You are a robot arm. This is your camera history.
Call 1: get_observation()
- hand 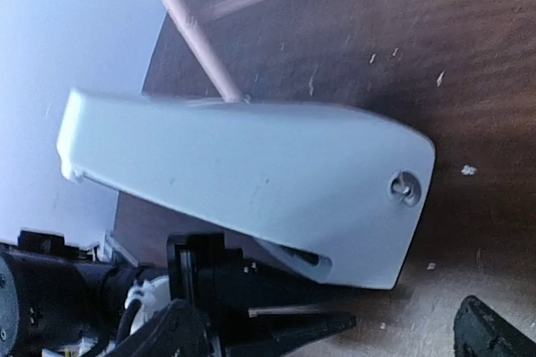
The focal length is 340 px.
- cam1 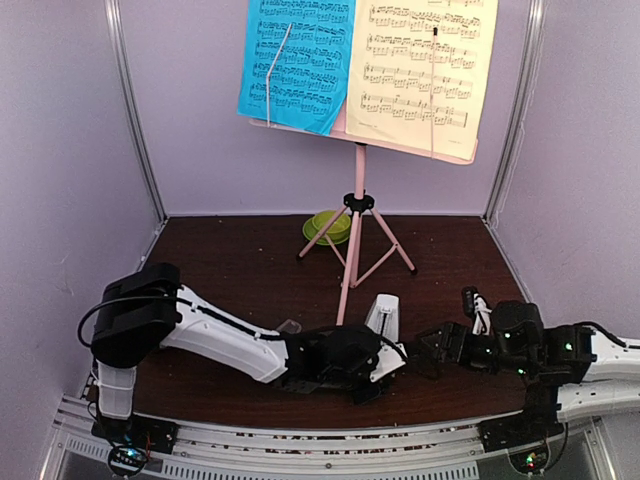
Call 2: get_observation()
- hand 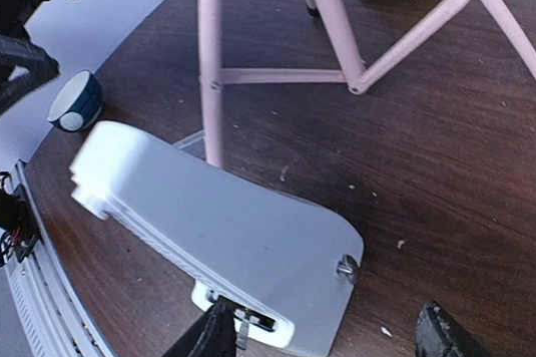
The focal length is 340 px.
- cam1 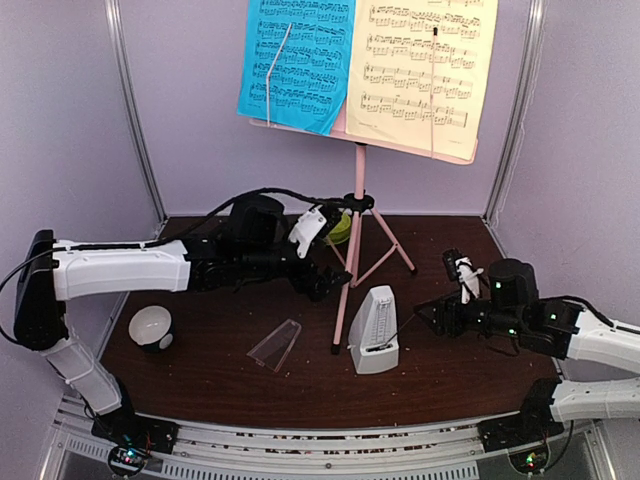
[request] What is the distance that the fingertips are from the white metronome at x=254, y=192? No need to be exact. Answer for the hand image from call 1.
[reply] ~7cm
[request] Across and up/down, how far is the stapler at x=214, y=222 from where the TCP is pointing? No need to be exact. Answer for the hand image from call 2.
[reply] left by 4cm, up by 1cm
